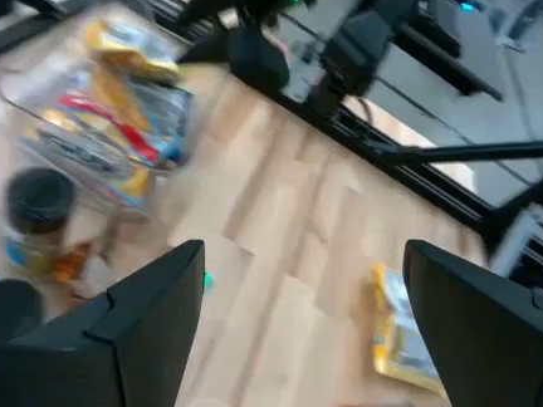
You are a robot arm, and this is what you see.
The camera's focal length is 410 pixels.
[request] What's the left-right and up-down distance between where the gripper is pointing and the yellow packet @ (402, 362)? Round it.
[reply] The move is 13 centimetres right and 27 centimetres down.
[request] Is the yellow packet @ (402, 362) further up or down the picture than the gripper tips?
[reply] The yellow packet @ (402, 362) is further down in the picture.
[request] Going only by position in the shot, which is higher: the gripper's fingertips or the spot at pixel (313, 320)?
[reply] In the shot, the gripper's fingertips appear higher than the spot at pixel (313, 320).
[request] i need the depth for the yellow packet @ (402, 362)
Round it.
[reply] Roughly 43 centimetres from the viewpoint.
